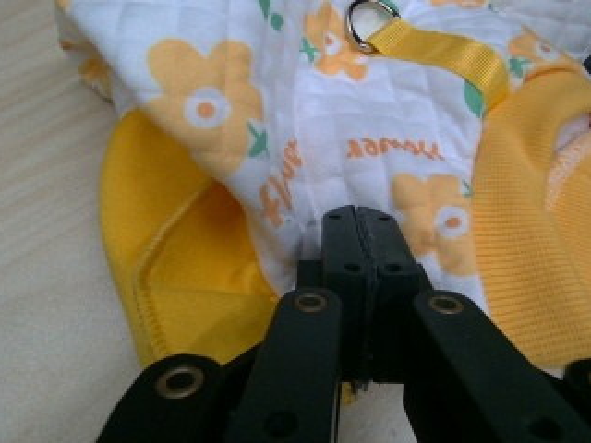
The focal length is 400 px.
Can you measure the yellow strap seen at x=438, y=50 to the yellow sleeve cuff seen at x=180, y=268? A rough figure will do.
I'd say 10 centimetres.
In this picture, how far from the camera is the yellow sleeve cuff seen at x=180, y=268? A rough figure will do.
That's 9 centimetres.
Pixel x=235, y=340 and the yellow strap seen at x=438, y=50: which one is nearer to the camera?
The nearer one is pixel x=235, y=340.
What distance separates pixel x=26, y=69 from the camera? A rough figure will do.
I'd estimate 14 centimetres.
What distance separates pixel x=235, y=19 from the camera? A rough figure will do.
Its depth is about 9 centimetres.
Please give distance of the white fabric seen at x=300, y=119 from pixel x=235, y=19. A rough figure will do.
About 3 centimetres.
